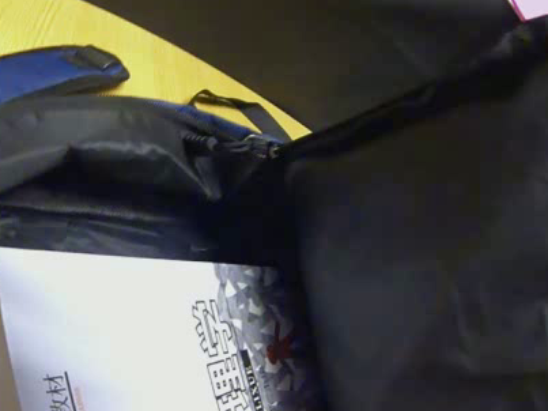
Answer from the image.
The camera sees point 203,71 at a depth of forty-four centimetres.
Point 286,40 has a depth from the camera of forty-four centimetres.
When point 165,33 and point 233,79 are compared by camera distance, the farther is point 233,79.
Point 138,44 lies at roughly thirty-eight centimetres from the camera.
